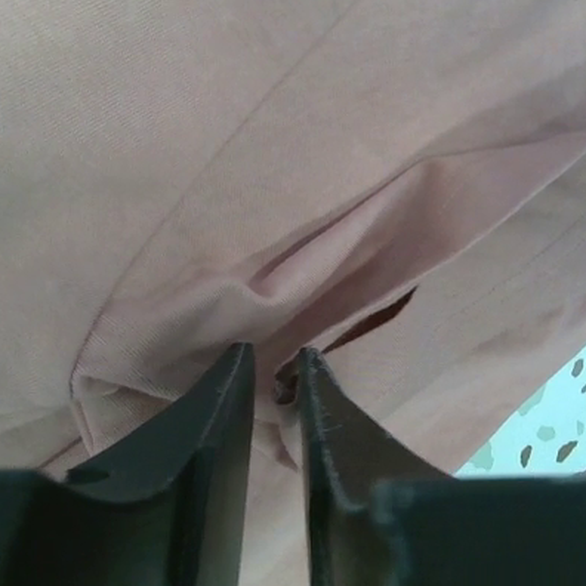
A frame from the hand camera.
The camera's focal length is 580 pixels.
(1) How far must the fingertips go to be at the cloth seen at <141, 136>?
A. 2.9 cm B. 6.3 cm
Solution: B.
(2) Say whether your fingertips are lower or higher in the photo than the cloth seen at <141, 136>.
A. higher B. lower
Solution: B.
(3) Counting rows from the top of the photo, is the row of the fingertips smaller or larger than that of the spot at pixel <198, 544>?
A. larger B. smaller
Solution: B.
